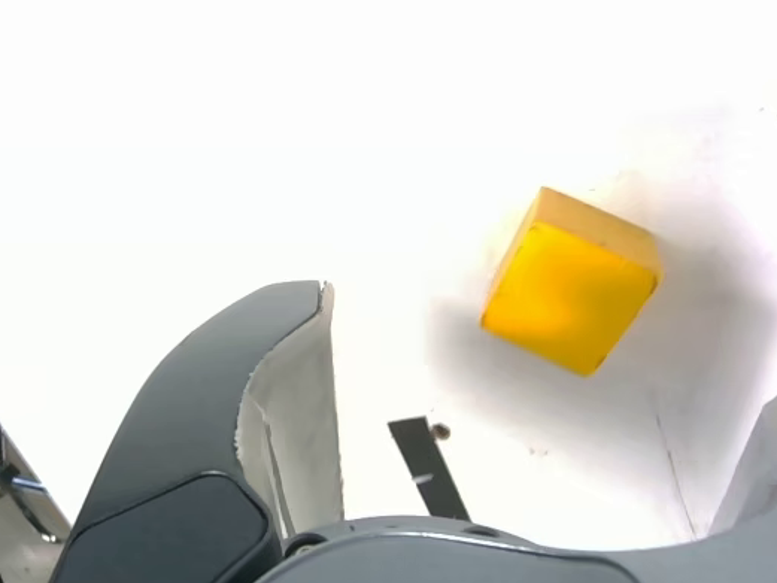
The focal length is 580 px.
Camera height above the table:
0.216 m
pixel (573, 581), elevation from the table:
0.175 m
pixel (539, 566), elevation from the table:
0.175 m
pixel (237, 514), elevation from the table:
0.174 m
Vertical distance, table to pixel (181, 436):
0.165 m
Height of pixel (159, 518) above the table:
0.177 m
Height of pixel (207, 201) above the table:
0.000 m
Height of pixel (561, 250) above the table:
0.040 m
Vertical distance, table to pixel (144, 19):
0.000 m
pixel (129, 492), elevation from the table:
0.175 m
